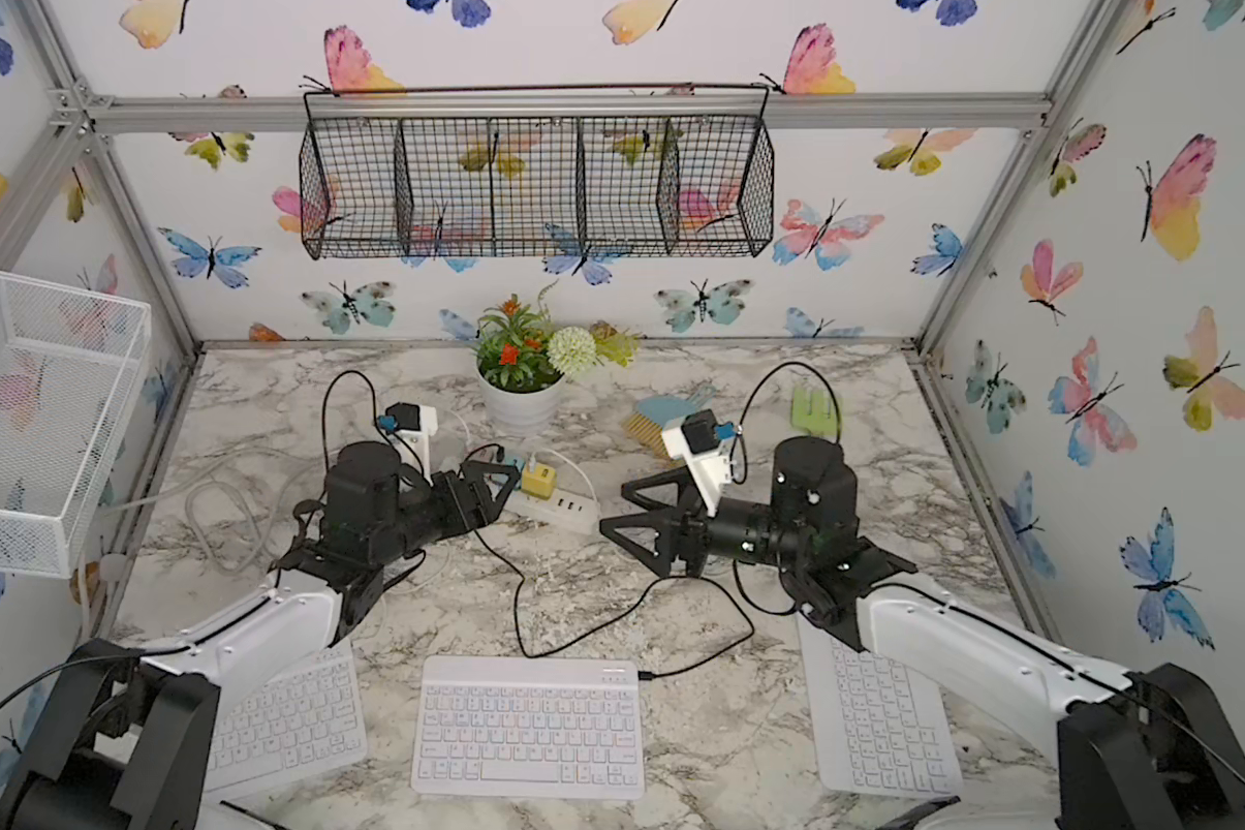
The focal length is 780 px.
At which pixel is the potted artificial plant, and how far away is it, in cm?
(523, 364), 100.6 cm
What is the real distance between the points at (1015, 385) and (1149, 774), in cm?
76.8
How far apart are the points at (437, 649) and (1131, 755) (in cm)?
66.0
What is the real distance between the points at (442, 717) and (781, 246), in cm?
80.1
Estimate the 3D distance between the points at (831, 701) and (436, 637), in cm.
45.7
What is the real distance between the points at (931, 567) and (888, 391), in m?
0.30
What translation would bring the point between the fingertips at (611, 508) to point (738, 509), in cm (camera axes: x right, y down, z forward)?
11.1, -0.6, -6.2
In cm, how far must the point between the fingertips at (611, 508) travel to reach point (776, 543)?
16.9
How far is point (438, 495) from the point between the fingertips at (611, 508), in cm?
17.4
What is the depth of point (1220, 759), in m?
0.44
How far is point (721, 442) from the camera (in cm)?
71.7
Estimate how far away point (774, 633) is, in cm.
93.3
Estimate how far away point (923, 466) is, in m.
1.09
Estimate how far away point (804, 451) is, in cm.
67.6
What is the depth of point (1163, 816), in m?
0.42
